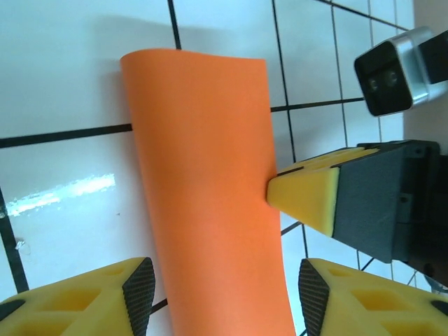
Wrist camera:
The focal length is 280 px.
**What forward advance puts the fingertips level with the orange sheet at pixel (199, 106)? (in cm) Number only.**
6.8

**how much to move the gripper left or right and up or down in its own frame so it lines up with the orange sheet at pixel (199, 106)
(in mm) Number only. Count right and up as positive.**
-13, 39

